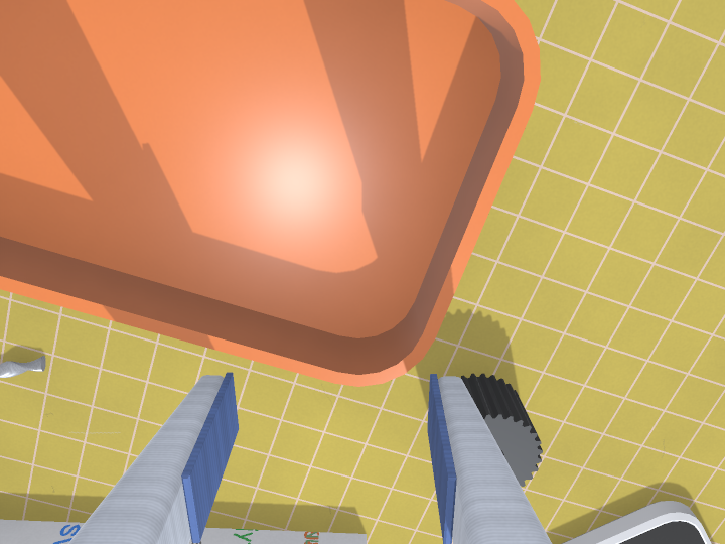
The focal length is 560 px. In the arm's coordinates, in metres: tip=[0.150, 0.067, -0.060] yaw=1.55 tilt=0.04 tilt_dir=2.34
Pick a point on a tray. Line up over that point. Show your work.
Tray: pixel (259, 167)
Spot straight below the gripper: (334, 362)
Gap right in the image ≈ -0.017 m
Gap up in the image ≈ 0.058 m
Image right, in the arm's axes = (cos(yaw), sin(yaw)) = (cos(1.55), sin(1.55)) = (0.021, 1.000)
Image up, in the arm's axes = (-sin(yaw), cos(yaw)) = (-1.000, 0.021)
Move = gap right * image right + gap up * image up = -0.017 * (0.021, 1.000) + 0.058 * (-1.000, 0.021) = (-0.058, -0.016) m
Goal = tip + move = (0.150, 0.067) + (-0.058, -0.016) = (0.092, 0.051) m
Distance to move = sqrt((-0.058)^2 + (-0.016)^2) = 0.060 m
Lined up to begin with (within 0.02 m)? 0.060 >= 0.02, so no
